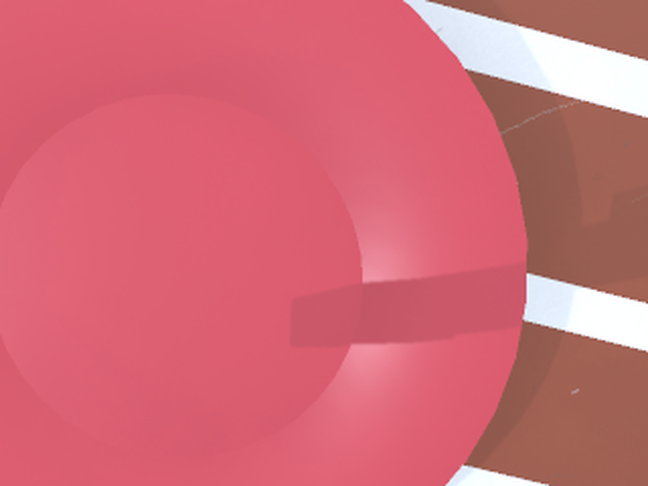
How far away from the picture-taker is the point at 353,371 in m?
0.186

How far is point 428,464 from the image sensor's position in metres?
0.183

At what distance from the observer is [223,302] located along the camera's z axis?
0.183 metres

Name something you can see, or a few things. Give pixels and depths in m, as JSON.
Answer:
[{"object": "plate", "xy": [171, 256], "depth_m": 0.180}]

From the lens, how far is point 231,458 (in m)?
0.189

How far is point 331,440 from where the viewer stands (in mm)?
186
